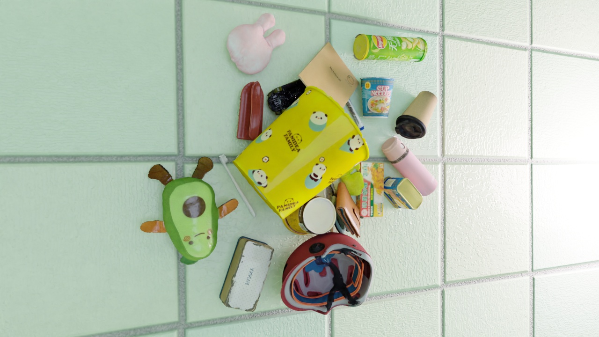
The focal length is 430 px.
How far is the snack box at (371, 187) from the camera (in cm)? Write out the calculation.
Edge pixels: (371, 162), (369, 217)
Actual size across the view ≈ 15.6 cm
Apparent size = √((371 − 369)² + (217 − 162)²) = 55 px
Distance = focal length × actual size ÷ apparent size = 430 × 15.6 ÷ 55 = 122.0 cm
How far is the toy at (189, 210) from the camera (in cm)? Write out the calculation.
Edge pixels: (200, 158), (199, 260)
Actual size across the view ≈ 23.5 cm
Apparent size = √((200 − 199)² + (260 − 158)²) = 102 px
Distance = focal length × actual size ÷ apparent size = 430 × 23.5 ÷ 102 = 99.1 cm
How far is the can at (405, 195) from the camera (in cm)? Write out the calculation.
Edge pixels: (383, 193), (420, 193)
Actual size across the view ≈ 10.6 cm
Apparent size = 420 − 383 = 37 px
Distance = focal length × actual size ÷ apparent size = 430 × 10.6 ÷ 37 = 123.2 cm
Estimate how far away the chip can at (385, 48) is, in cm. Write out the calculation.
Edge pixels: (352, 46), (427, 49)
Actual size across the view ≈ 21.3 cm
Apparent size = √((427 − 352)² + (49 − 46)²) = 75 px
Distance = focal length × actual size ÷ apparent size = 430 × 21.3 ÷ 75 = 122.1 cm
